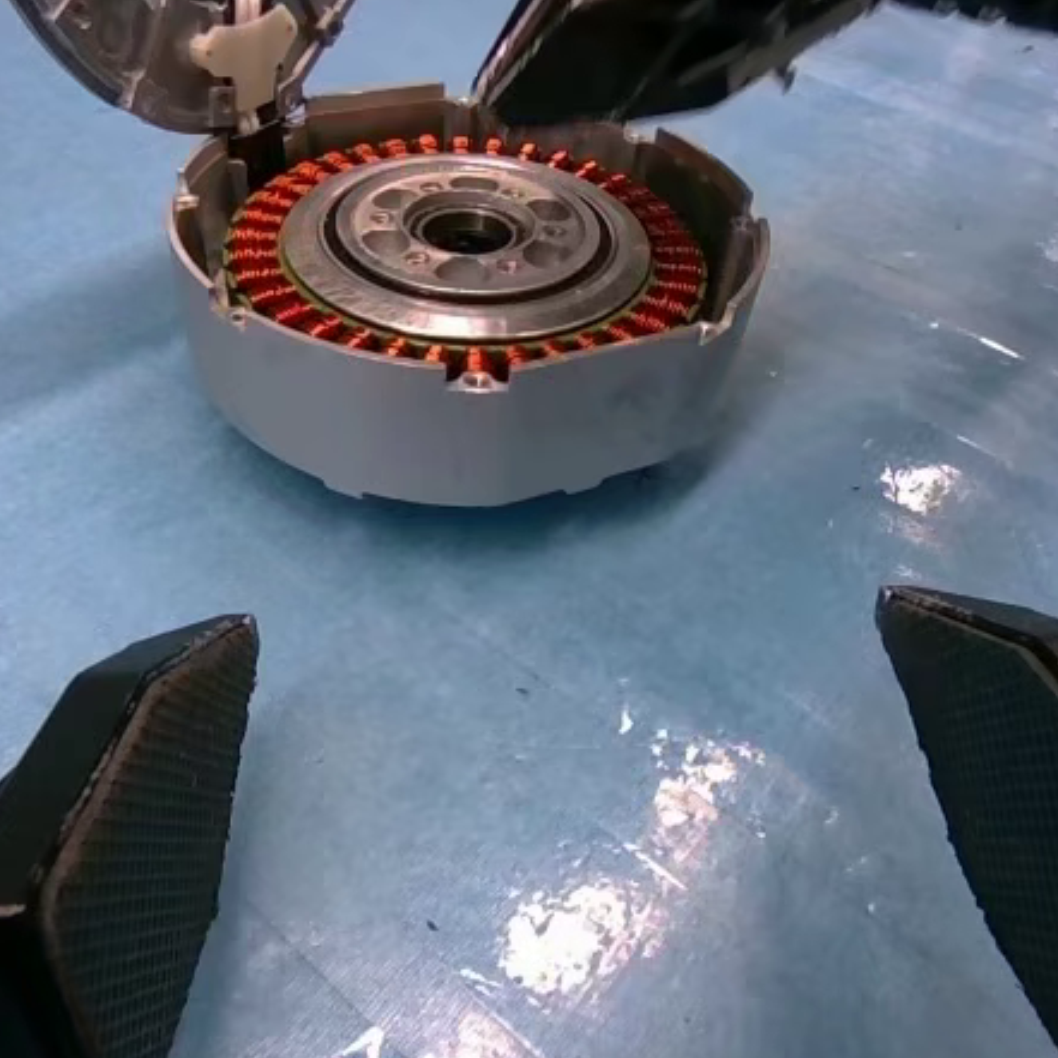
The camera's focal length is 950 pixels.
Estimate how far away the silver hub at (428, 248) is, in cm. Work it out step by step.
Actual size ≈ 5.8 cm
Edge pixels: (281, 248), (648, 248)
Size in pixels = 648 − 281 = 367 px
Depth = focal length × actual size ÷ size in pixels = 950 × 5.8 ÷ 367 = 15.0 cm
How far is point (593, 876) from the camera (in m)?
0.111
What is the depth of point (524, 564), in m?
0.141
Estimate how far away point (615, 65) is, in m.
0.136
